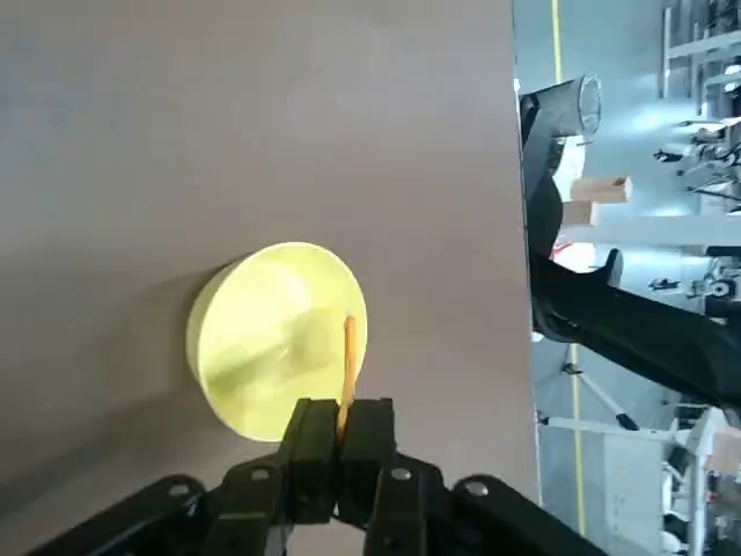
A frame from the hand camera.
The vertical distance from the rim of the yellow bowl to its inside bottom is 0.044 meters.
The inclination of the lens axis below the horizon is 45 degrees.
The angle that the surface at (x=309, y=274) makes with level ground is 76 degrees.
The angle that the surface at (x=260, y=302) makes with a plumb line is 88 degrees.
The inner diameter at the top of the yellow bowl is 0.108 meters.
